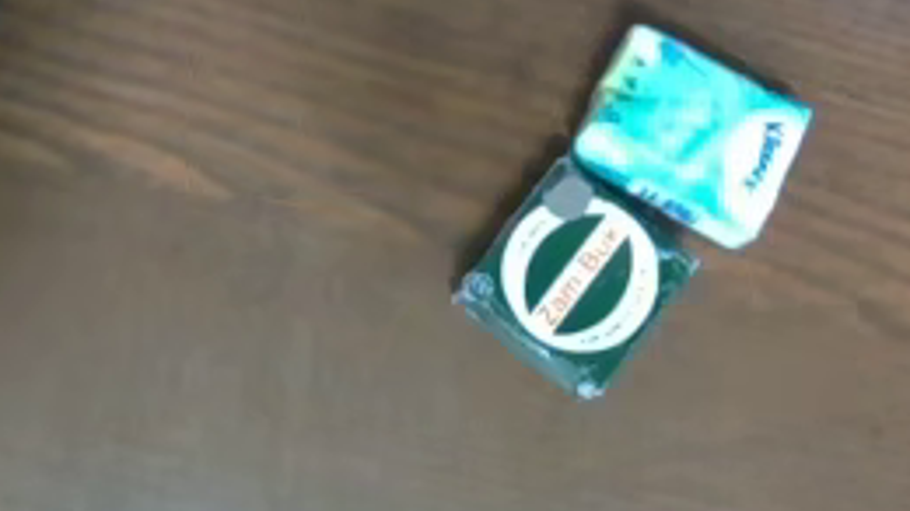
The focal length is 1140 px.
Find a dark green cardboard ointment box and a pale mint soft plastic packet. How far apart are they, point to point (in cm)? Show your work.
Dark green cardboard ointment box: pixel (568, 288), depth ≈ 40.0 cm
Pale mint soft plastic packet: pixel (694, 134), depth ≈ 40.1 cm
Gap in the image plane ≈ 7.0 cm
Depth gap = 40.1 - 40.0 = 0.1 cm
Distance = √(gap in the image plane² + depth gap²) = √(7.0² + 0.1²) = 7.0 cm
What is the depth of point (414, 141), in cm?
42.7
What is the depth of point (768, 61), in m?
0.44
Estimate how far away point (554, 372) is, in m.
0.40
